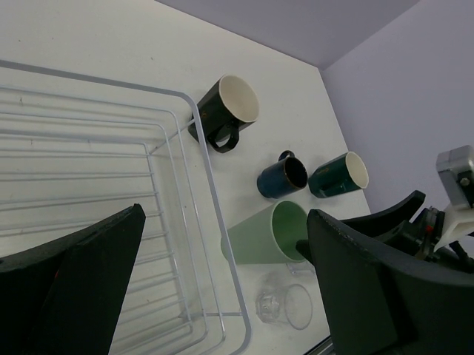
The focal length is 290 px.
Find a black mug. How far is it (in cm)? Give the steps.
Position in the image: (227, 109)
Opposite edges: (206, 94), (244, 127)
Apparent size = √((244 − 206)² + (127 − 94)²) = 50 px
Real size ≈ 7.6 cm
Depth = focal length × real size / apparent size = 290 × 7.6 / 50 = 44.1 cm
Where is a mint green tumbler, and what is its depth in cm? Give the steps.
Position in the image: (265, 238)
Opposite edges: (266, 207), (268, 262)
Apparent size = √((268 − 266)² + (262 − 207)²) = 55 px
Real size ≈ 7.3 cm
Depth = focal length × real size / apparent size = 290 × 7.3 / 55 = 38.5 cm
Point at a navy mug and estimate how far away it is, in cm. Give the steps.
Position in the image: (285, 177)
Opposite edges: (265, 196), (301, 163)
Apparent size = √((301 − 265)² + (196 − 163)²) = 49 px
Real size ≈ 9.3 cm
Depth = focal length × real size / apparent size = 290 × 9.3 / 49 = 55.0 cm
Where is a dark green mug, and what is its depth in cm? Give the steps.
Position in the image: (343, 175)
Opposite edges: (333, 159), (341, 193)
Apparent size = √((341 − 333)² + (193 − 159)²) = 35 px
Real size ≈ 7.4 cm
Depth = focal length × real size / apparent size = 290 × 7.4 / 35 = 61.3 cm
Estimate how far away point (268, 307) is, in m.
0.479
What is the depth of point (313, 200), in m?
0.668
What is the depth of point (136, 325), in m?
0.347
